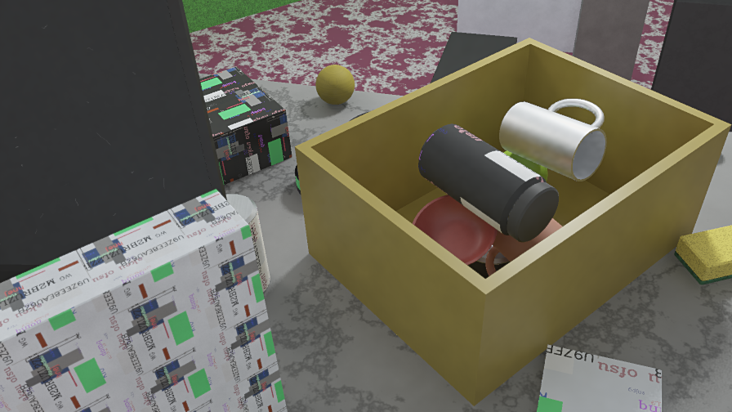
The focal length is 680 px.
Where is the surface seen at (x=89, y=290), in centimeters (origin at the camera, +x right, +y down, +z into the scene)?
(-17.7, 5.4, 43.4)

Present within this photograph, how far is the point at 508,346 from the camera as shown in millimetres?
680

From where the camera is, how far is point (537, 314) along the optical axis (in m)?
0.69

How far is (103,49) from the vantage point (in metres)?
0.54

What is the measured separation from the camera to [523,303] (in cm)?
65.2

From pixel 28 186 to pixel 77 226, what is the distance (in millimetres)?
58

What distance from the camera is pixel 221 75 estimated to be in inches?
42.59

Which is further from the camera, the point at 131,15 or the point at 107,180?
the point at 107,180

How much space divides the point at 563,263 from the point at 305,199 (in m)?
0.32

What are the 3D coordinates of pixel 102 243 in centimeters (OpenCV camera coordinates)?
(-18.2, 2.6, 46.9)

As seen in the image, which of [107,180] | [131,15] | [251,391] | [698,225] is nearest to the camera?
[131,15]

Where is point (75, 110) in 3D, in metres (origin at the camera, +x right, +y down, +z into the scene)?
(-0.247, -0.081, 0.576)

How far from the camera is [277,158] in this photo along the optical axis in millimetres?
1035

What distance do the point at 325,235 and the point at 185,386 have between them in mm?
324

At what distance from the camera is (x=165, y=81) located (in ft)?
1.81

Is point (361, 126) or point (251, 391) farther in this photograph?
point (361, 126)

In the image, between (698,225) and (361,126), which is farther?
(698,225)

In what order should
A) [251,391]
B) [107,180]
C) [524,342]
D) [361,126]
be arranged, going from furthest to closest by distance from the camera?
[361,126]
[524,342]
[107,180]
[251,391]

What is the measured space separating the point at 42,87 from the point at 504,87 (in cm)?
61.4

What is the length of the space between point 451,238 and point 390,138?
0.16m

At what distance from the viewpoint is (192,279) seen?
471 mm

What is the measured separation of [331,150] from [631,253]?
0.36m

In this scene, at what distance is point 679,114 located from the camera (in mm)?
807
